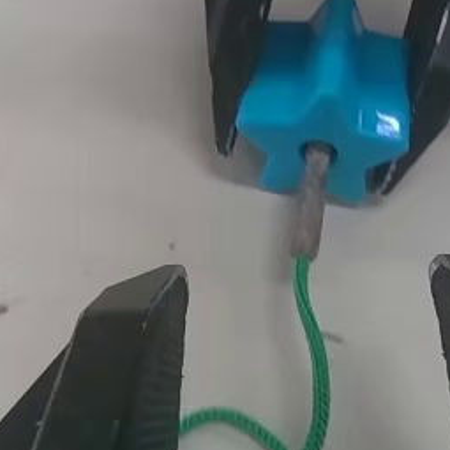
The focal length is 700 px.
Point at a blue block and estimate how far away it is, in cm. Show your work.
Location: (329, 80)
Endpoints: (251, 82), (408, 104)
Size in pixels = sqrt((408 - 251)^2 + (104 - 82)^2) = 159 px
Real size ≈ 3.0 cm
Distance from the camera = focal length * real size / size in pixels = 700 * 3.0 / 159 = 13.2 cm
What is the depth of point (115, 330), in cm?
7.3
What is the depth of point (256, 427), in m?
0.116
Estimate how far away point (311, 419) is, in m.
0.118
